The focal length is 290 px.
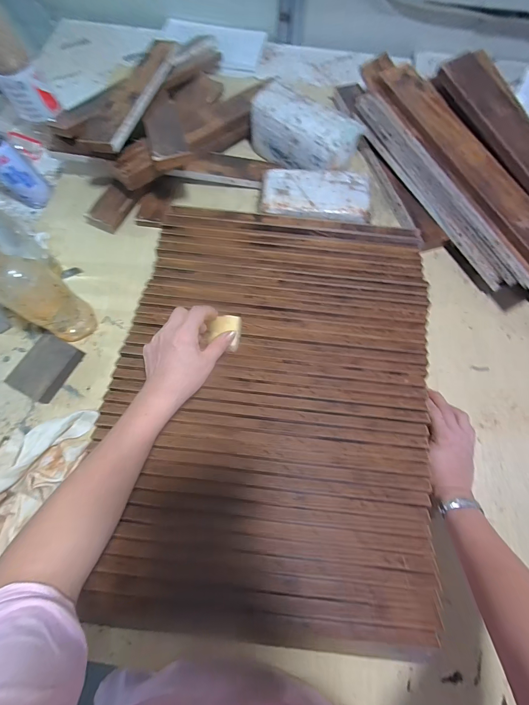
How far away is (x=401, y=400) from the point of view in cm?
42.2

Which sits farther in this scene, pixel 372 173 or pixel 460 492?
pixel 372 173

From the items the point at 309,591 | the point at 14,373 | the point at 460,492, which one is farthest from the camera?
the point at 14,373

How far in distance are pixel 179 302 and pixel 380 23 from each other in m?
1.00

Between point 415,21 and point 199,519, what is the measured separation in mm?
1281

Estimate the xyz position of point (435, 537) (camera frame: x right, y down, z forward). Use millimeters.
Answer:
(247, 268, 413)

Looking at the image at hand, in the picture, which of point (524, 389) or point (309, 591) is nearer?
point (309, 591)

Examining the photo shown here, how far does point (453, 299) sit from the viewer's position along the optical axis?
543 mm

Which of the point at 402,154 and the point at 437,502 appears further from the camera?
the point at 402,154

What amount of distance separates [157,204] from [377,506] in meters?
0.66

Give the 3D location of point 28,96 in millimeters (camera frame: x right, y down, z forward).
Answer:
(-471, -510, 569)

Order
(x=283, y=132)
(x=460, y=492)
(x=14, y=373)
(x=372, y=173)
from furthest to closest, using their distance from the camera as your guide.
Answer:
(x=372, y=173) > (x=283, y=132) > (x=14, y=373) > (x=460, y=492)

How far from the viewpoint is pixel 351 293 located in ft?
1.56

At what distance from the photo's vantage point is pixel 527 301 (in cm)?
54.3

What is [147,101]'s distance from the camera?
1.889 ft

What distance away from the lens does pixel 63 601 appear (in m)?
0.25

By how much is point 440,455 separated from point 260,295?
0.36m

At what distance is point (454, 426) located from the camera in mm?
422

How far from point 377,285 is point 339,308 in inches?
3.17

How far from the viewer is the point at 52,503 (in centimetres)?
27.2

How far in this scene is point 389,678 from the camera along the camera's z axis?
35.9 cm

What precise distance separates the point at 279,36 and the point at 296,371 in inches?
39.27

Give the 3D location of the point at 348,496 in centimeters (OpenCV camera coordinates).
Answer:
(11.1, 19.0, 37.6)
